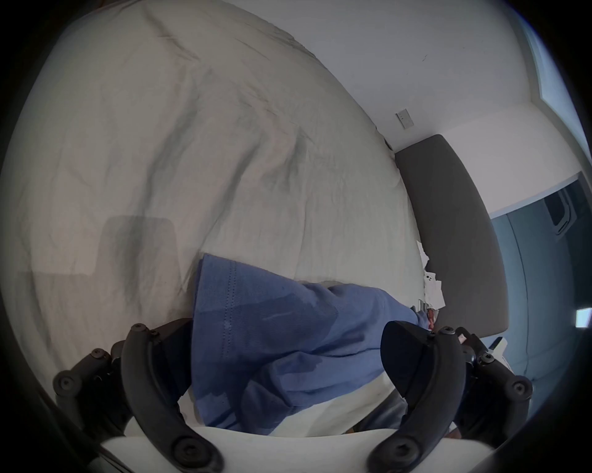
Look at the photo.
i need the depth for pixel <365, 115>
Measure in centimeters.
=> About 96.2 cm
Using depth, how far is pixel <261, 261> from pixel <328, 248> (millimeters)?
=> About 92 mm
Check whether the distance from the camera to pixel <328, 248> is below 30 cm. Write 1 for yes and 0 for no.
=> 1
